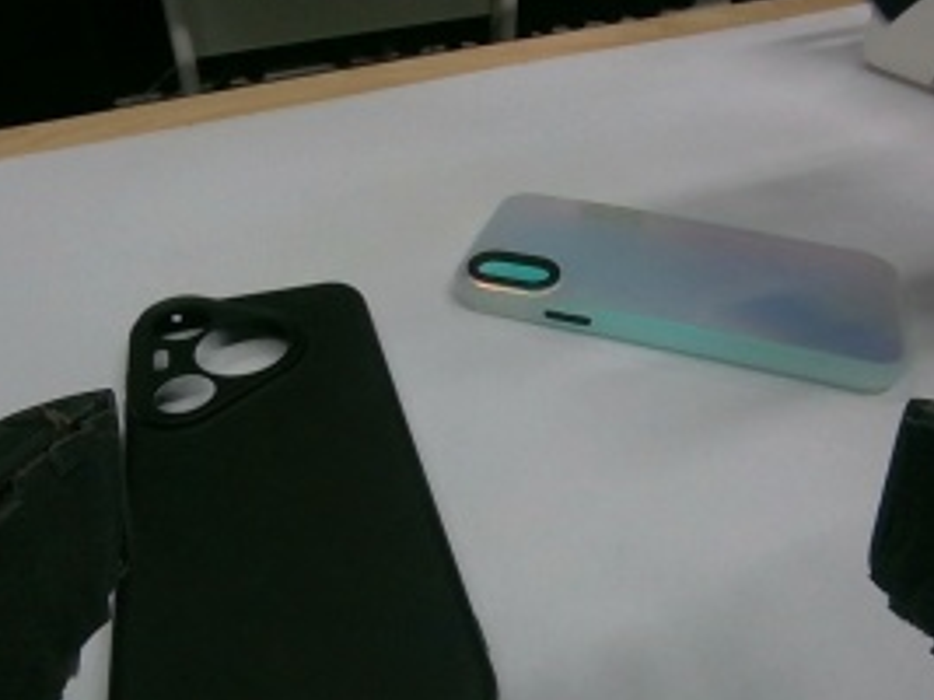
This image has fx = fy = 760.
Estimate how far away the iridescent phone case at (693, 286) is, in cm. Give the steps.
Actual span ≈ 14.2 cm
Opposite edges: (478, 241), (899, 330)
Span in pixels = √((899 - 478)² + (330 - 241)²) = 430 px
Distance = focal length × actual span / span in pixels = 760 × 14.2 / 430 = 25.1 cm
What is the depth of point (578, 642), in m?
0.168
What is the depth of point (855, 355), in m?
0.231
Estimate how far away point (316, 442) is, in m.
0.202
